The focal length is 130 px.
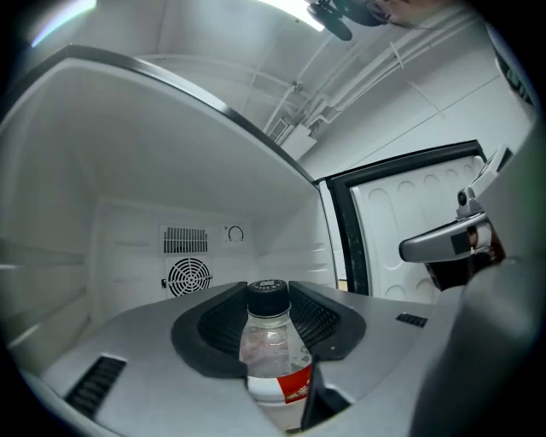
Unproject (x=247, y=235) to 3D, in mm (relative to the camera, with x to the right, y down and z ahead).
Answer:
(-68, 46, 350)

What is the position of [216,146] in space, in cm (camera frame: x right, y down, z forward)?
(-5.4, -6.9, 10.8)

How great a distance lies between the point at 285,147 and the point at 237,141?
252.4 centimetres

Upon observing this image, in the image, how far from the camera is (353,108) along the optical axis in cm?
159.9

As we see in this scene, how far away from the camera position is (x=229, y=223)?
1.027ft

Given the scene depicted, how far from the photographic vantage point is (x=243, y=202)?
0.247 m

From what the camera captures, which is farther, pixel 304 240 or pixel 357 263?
pixel 304 240

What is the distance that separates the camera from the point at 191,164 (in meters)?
0.121

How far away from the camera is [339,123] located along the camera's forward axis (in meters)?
1.901

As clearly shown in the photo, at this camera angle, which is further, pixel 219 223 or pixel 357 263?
pixel 219 223

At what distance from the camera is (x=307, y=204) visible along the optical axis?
27.0 centimetres

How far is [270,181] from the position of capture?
188 millimetres

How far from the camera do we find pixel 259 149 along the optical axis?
0.413ft

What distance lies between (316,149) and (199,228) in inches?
111.86

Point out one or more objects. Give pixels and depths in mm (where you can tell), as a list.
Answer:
- round fan vent [188,276]: 202 mm
- clear bottle [272,341]

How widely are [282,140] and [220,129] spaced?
2.478 metres

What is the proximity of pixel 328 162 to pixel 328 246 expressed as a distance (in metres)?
2.445

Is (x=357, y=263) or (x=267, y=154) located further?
(x=357, y=263)
